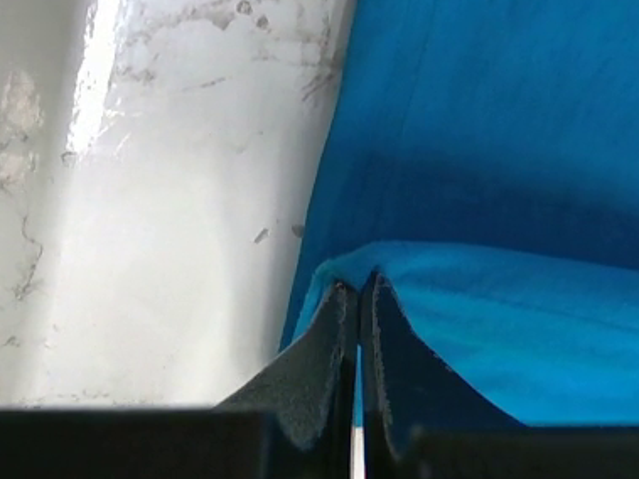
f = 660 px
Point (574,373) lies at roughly 8.3 inches from the camera.
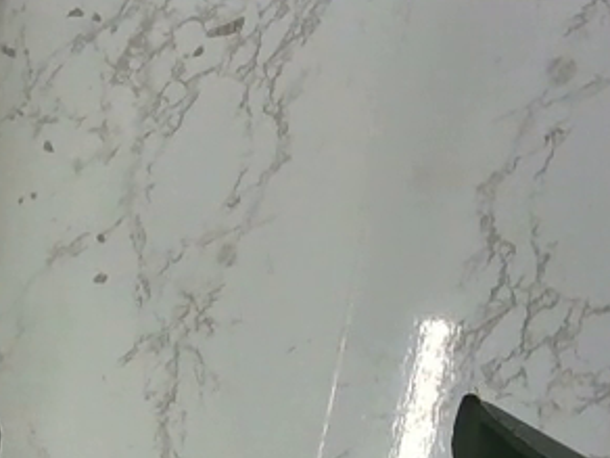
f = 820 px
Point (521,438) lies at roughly 4.8 inches from the camera.
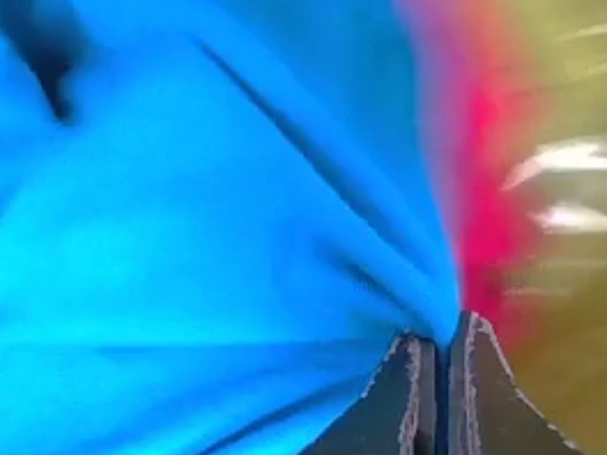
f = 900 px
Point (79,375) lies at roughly 9.6 inches from the camera.
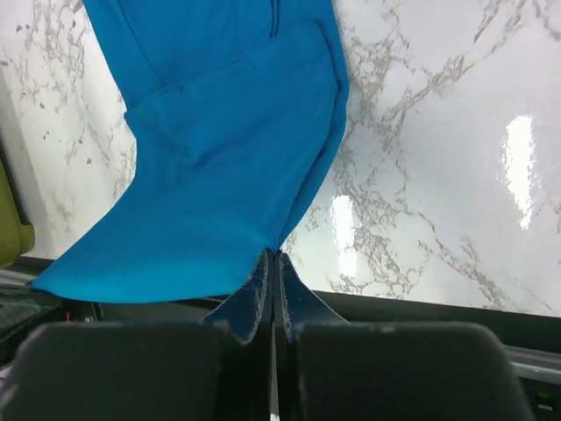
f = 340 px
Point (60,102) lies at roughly 16.3 inches from the camera.
